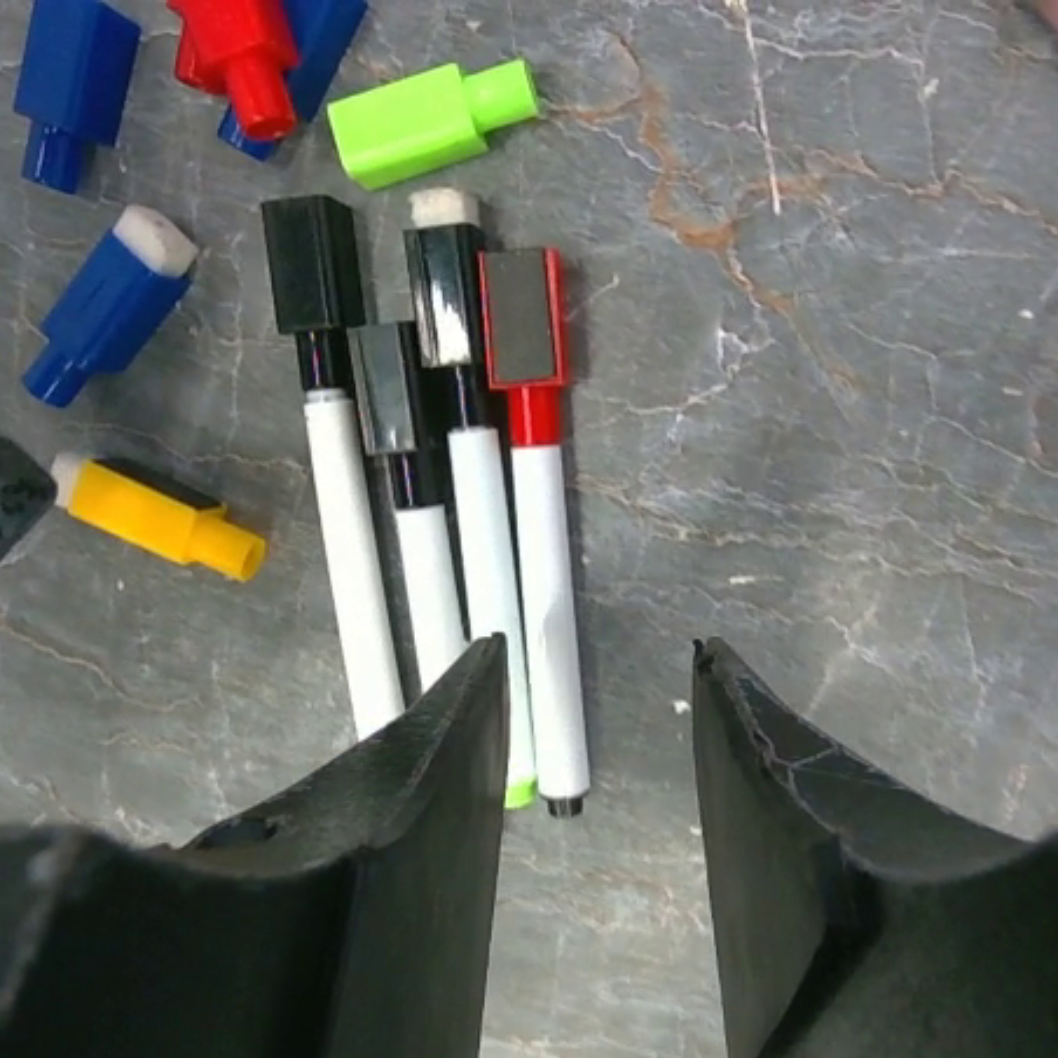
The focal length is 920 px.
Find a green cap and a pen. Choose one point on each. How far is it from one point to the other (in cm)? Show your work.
Green cap: at (401, 129), depth: about 15.3 cm
Pen: at (520, 279), depth: about 15.4 cm
Offset in the image plane: about 3.2 cm
Depth offset = 15.4 - 15.3 = 0.1 cm
Straight-line distance = sqrt(offset in the image plane^2 + depth offset^2) = sqrt(3.2^2 + 0.1^2) = 3.2 cm
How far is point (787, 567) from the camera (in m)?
0.170
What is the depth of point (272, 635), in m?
0.183
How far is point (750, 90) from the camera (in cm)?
15.6
